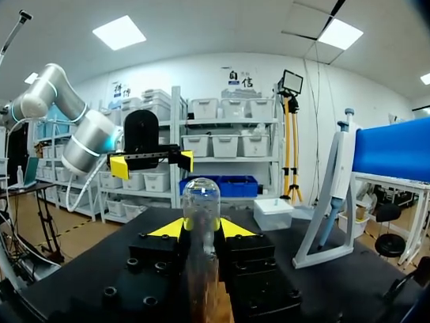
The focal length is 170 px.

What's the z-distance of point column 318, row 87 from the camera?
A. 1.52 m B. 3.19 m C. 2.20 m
C
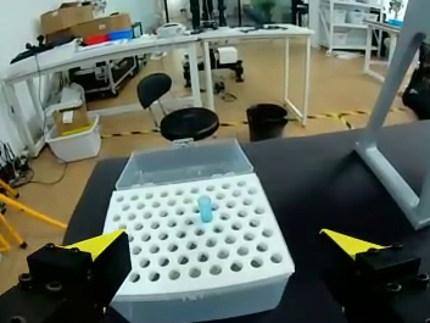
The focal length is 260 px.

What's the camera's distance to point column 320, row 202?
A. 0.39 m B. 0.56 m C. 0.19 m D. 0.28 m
D
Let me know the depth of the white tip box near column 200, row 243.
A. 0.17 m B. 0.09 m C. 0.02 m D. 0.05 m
A
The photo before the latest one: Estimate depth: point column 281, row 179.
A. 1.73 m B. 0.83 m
A
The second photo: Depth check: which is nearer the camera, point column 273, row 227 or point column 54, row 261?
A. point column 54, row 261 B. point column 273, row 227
A
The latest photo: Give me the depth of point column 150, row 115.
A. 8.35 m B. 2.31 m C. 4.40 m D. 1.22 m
B
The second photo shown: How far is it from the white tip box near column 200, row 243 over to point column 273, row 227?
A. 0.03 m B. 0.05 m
B
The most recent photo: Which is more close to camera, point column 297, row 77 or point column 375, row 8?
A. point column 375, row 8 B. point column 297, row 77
B
